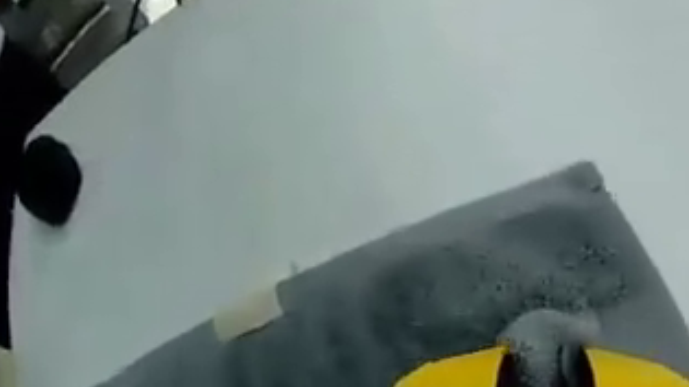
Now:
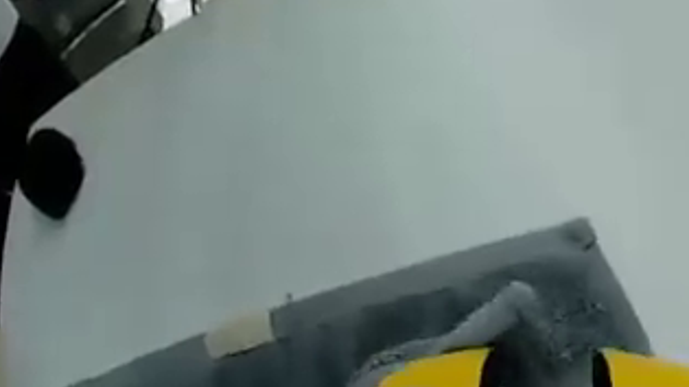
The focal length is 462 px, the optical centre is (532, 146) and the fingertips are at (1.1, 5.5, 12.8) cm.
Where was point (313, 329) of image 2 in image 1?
[322, 298]
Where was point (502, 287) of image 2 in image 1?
[511, 236]
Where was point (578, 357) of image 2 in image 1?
[592, 305]
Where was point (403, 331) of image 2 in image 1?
[414, 290]
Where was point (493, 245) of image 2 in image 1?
[498, 195]
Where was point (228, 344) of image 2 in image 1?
[237, 325]
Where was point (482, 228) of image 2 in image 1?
[484, 180]
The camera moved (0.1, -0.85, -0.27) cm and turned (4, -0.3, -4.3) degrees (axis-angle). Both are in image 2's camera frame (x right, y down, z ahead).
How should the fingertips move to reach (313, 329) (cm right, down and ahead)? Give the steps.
Match in image 1: (322, 298)
Lens distortion: too large to triangulate
Depth: about 16.6 cm
Right of the camera: about -9.1 cm
Down from the camera: about 7.6 cm
Offset = (right, down, depth) - fingertips = (-9.1, 7.6, 16.6) - (1.1, 5.5, 12.8) = (-10.2, 2.1, 3.8) cm
Between the fingers? no
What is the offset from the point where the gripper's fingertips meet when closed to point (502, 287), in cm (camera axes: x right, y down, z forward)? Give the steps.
Match in image 1: (511, 236)
Lens distortion: too large to triangulate
Depth: about 17.6 cm
Right of the camera = (x - centre x) * depth / focal length = (502 - 532) * 17.6 / 462 = -1.1 cm
Down from the camera = (y - centre y) * depth / focal length = (287 - 146) * 17.6 / 462 = 5.4 cm
Offset = (right, down, depth) - fingertips = (-1.1, 5.4, 17.6) - (1.1, 5.5, 12.8) = (-2.2, -0.1, 4.8) cm
Between the fingers? no
